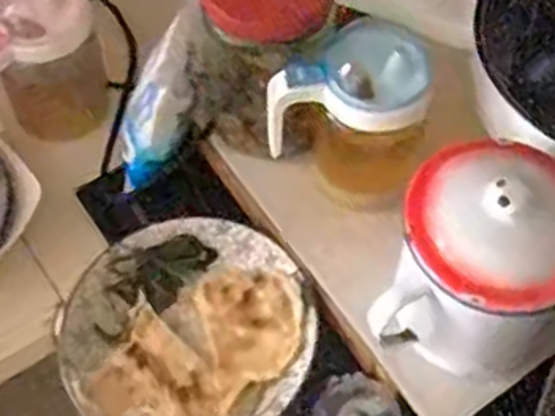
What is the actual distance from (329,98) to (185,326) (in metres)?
0.21

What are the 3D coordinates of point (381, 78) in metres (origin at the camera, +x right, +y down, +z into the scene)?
(0.072, -0.090, 0.623)

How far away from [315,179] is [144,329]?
16.8cm

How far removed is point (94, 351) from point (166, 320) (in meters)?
0.06

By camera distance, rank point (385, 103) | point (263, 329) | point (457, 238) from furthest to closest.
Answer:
1. point (263, 329)
2. point (385, 103)
3. point (457, 238)

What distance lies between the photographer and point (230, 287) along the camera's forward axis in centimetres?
71.2

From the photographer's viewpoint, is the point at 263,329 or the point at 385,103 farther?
the point at 263,329

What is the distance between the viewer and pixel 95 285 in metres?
0.70

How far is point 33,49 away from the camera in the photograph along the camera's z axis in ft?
2.33

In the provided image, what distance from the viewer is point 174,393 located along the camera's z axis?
2.204ft

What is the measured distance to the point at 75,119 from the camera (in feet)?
2.63

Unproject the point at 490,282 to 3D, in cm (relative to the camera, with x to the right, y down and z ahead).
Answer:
(12.9, 4.5, 54.9)

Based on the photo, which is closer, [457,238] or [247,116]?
[457,238]

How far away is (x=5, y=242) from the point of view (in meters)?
0.71

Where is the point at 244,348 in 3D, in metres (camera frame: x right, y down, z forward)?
(-0.023, 0.102, 0.691)

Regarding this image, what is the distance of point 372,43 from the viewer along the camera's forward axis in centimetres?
62.6

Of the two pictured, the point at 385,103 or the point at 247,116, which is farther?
the point at 247,116

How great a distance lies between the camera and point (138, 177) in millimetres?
748

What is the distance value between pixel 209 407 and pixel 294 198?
165mm

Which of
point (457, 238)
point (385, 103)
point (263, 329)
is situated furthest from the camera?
point (263, 329)

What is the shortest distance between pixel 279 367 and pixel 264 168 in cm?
15.2

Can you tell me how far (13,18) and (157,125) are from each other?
136 mm

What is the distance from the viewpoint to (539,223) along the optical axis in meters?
0.54
